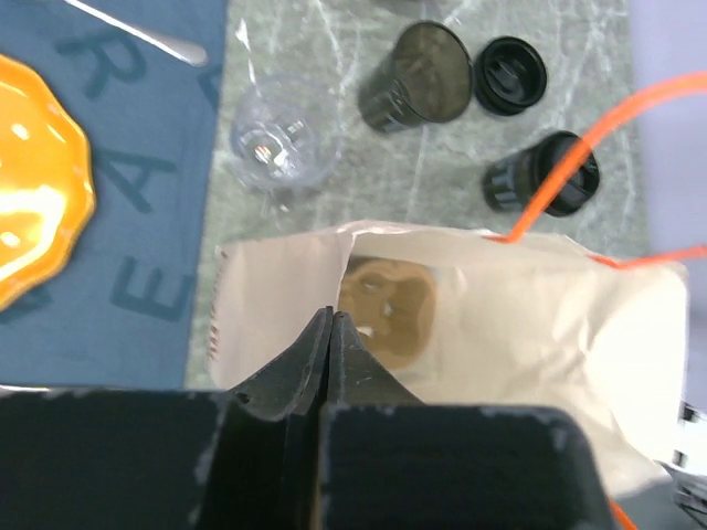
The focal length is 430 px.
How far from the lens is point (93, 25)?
0.338 m

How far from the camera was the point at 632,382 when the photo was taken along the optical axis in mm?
261

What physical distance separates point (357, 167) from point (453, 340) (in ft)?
0.654

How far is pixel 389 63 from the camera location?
1.195 ft

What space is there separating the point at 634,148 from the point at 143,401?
801mm

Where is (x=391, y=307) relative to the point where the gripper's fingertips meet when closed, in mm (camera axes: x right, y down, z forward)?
(47, 23, 299)

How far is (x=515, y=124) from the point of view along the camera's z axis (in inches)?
21.58

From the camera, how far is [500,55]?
0.510 m

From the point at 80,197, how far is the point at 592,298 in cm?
37.6

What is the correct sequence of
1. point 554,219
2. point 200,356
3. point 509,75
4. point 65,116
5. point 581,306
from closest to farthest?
point 581,306, point 65,116, point 200,356, point 509,75, point 554,219

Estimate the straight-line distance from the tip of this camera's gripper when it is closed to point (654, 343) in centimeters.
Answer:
21.5

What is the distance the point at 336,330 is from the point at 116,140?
12.45 inches

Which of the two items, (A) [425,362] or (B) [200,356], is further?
(A) [425,362]

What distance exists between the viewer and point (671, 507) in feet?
2.361

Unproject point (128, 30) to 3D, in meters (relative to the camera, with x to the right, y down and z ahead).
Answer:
(-0.183, -0.195, 0.350)

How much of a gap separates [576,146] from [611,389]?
269mm

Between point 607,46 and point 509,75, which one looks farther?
point 607,46

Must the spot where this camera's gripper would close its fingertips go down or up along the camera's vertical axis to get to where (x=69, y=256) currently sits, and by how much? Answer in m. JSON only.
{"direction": "up", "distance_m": 0.026}

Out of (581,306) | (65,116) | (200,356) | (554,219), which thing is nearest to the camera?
(581,306)

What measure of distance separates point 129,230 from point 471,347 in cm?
30.8

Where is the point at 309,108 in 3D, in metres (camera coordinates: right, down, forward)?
(-0.041, -0.157, 0.425)

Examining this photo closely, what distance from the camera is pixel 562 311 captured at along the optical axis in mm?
304

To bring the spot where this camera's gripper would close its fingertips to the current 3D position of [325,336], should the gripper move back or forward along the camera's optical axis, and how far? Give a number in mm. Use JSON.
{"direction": "back", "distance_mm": 34}

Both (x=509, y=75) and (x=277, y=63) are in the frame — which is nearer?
(x=277, y=63)

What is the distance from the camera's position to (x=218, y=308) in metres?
0.343

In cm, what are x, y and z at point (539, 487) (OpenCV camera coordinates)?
(1.3, 1.5, 3.0)

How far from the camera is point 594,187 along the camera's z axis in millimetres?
456
